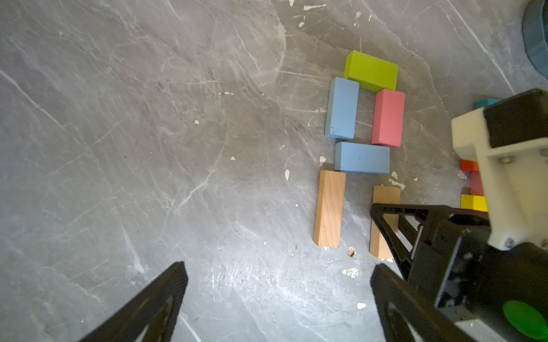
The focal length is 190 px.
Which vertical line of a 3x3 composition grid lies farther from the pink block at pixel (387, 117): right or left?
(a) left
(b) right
(a)
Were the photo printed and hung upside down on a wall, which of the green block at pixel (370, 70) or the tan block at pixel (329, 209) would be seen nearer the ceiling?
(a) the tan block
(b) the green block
(a)
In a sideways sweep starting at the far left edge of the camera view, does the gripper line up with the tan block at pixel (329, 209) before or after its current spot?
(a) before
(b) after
(b)
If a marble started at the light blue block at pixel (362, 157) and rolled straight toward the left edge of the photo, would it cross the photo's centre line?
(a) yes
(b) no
(a)
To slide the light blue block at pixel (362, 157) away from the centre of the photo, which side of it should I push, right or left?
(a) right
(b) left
(b)
